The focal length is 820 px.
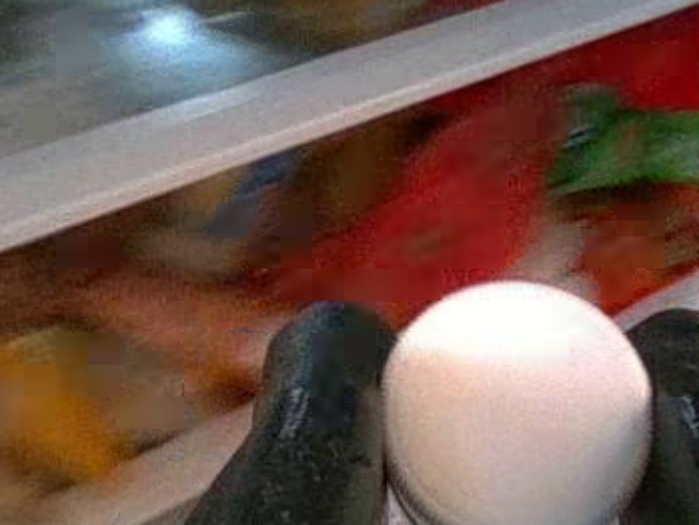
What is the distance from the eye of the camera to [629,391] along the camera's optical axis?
0.08m

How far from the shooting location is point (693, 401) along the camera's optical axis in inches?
2.83

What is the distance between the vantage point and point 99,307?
385mm

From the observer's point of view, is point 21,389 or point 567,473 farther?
point 21,389

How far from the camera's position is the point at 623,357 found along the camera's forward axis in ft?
0.26

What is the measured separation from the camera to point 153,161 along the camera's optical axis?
0.25 m

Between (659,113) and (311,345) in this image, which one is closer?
(311,345)

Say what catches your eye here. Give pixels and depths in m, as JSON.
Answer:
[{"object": "white cap", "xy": [515, 419], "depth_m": 0.079}, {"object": "white shelf rail", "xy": [303, 111], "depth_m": 0.273}]

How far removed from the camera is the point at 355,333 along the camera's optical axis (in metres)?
0.09

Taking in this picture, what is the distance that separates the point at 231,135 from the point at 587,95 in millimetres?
240

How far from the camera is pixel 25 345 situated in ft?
1.20

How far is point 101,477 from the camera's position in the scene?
0.40 meters

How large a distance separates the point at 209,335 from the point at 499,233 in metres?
0.16

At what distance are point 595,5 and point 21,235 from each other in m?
0.23

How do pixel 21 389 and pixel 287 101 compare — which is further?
pixel 21 389

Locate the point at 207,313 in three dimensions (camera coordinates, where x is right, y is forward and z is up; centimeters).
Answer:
(-6.7, 40.3, -2.5)

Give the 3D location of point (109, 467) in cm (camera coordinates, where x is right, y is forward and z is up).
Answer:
(-11.3, 39.7, -9.7)

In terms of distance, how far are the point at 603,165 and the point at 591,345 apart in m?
0.38
